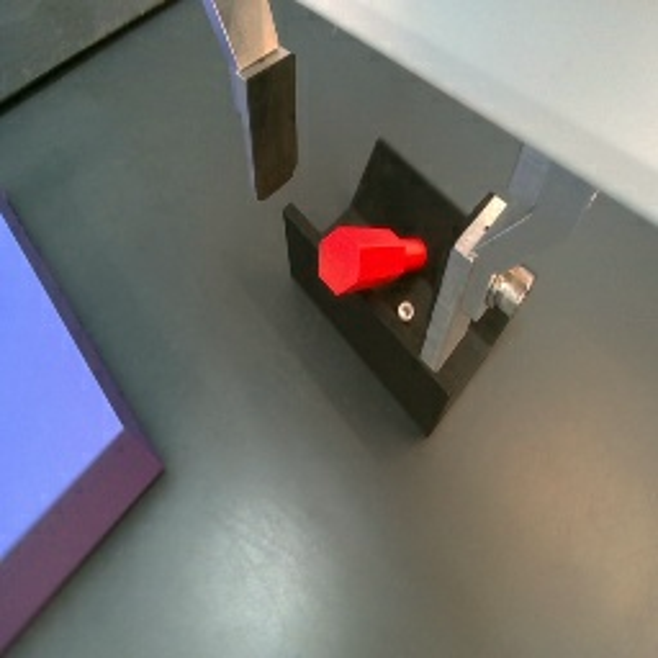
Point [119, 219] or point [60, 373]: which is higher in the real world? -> It's point [60, 373].
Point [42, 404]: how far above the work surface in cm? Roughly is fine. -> It's 5 cm up.
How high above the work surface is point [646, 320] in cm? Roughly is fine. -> It's 0 cm up.
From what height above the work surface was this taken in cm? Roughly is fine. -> The camera is at 22 cm.
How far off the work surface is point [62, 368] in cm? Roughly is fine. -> It's 5 cm up.
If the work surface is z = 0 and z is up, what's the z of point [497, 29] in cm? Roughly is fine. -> It's 18 cm up.
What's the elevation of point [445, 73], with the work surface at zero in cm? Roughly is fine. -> It's 18 cm up.
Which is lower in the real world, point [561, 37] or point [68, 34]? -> It's point [68, 34].
